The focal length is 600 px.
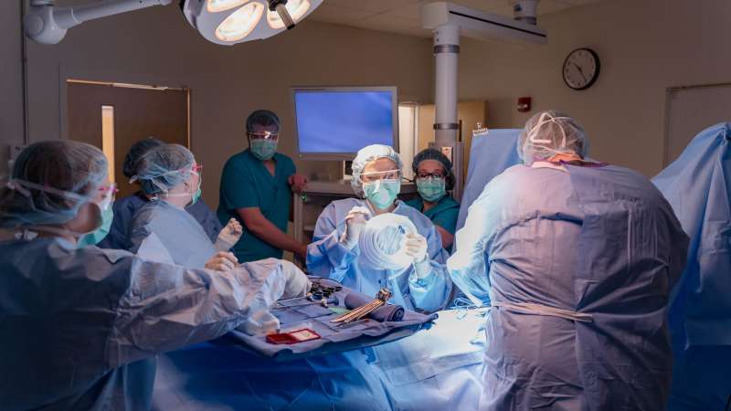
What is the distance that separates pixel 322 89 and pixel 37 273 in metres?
2.06

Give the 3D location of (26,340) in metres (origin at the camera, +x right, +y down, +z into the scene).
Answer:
(-0.65, 0.26, 1.15)

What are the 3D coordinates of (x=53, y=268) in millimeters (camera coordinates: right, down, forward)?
(-602, 123, 1154)

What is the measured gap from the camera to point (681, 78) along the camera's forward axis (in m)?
3.86

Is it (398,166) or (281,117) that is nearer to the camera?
(398,166)

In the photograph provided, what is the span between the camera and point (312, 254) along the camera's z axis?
218cm

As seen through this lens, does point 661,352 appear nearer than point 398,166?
Yes

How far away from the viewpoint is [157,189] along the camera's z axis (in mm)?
2051

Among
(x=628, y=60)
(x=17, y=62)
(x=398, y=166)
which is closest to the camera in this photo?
(x=398, y=166)

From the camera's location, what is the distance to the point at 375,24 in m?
5.13

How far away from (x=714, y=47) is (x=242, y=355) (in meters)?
3.55

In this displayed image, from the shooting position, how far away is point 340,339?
1375 mm

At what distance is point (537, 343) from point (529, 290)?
135 mm

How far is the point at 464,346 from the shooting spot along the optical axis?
1.74 m

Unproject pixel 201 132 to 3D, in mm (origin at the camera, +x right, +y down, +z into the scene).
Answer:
(-1209, -535, 4406)

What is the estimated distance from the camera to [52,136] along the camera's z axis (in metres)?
3.63

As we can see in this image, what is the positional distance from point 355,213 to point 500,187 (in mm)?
562

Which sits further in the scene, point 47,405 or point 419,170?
point 419,170

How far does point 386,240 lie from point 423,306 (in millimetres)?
318

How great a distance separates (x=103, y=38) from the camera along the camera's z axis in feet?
12.6

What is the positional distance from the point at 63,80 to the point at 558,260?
330 cm

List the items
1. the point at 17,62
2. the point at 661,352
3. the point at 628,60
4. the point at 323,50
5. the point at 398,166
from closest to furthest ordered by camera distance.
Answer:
the point at 661,352 → the point at 398,166 → the point at 17,62 → the point at 628,60 → the point at 323,50

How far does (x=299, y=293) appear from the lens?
5.04 ft
